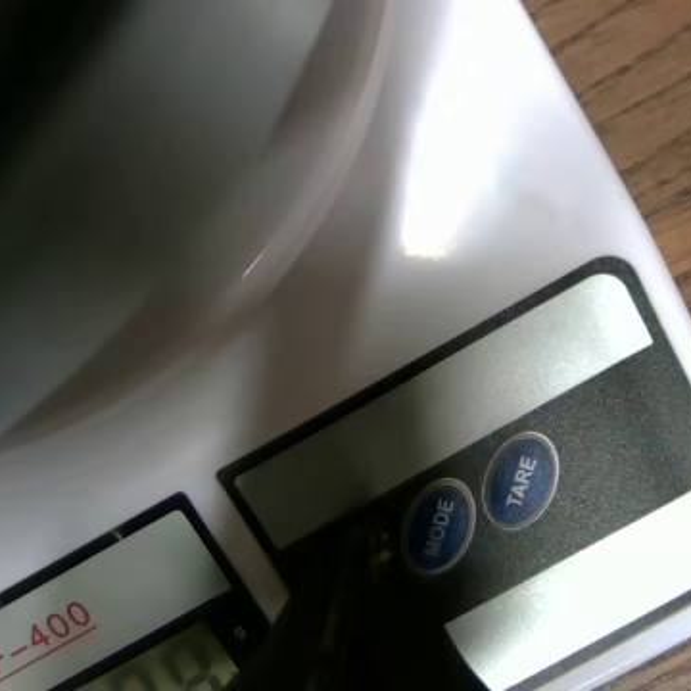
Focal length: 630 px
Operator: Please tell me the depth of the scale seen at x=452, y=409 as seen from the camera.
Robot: Close to 9.2 centimetres.
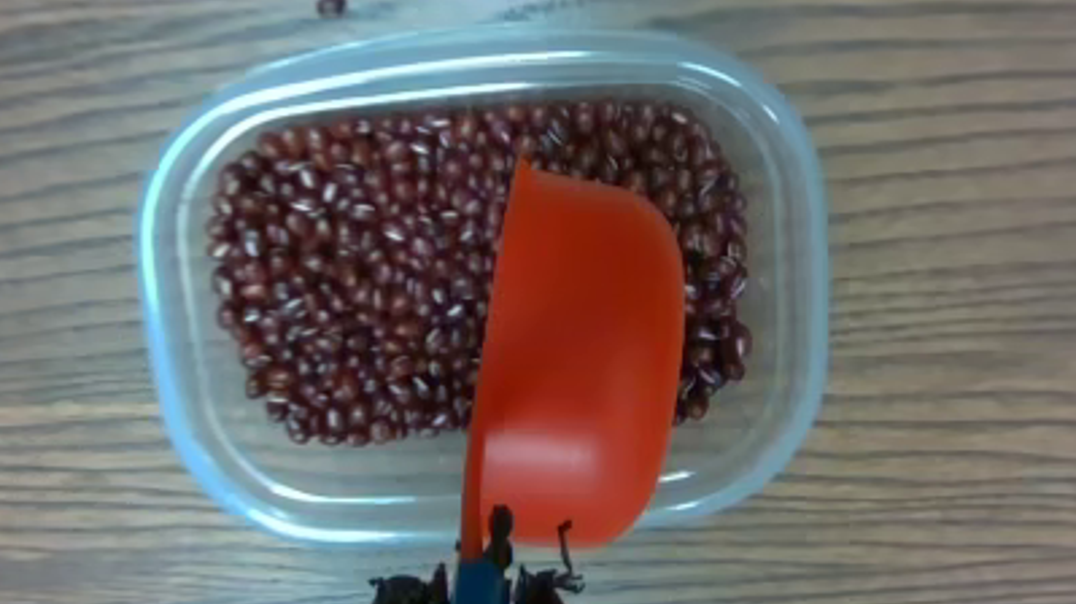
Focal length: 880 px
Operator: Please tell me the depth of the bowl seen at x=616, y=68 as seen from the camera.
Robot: Close to 19.2 centimetres.
